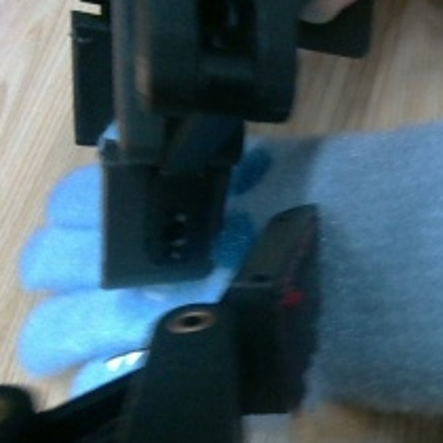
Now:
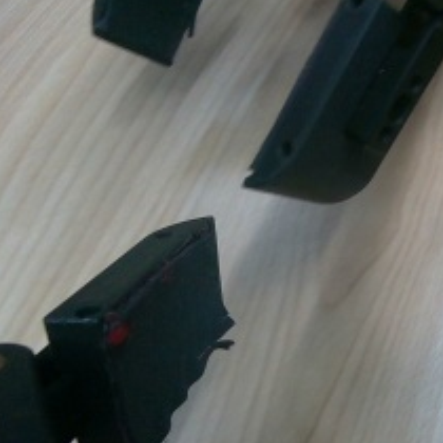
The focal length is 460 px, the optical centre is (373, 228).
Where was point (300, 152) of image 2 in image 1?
moved
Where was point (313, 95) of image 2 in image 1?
moved
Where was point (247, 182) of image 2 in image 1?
moved
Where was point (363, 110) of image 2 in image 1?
moved
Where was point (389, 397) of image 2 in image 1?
out of view
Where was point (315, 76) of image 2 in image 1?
moved
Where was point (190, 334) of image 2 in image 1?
on the gripper
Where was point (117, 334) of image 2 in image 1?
on the gripper
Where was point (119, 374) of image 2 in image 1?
on the gripper
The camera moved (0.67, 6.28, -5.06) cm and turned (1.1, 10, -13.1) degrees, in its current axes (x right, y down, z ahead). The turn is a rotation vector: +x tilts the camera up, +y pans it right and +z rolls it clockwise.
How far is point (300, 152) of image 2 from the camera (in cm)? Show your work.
Same point in image 1: it moved, so can't triangulate
Estimated depth ≈ 8.0 cm
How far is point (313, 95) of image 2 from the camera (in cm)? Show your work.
Same point in image 1: it moved, so can't triangulate
Estimated depth ≈ 7.9 cm
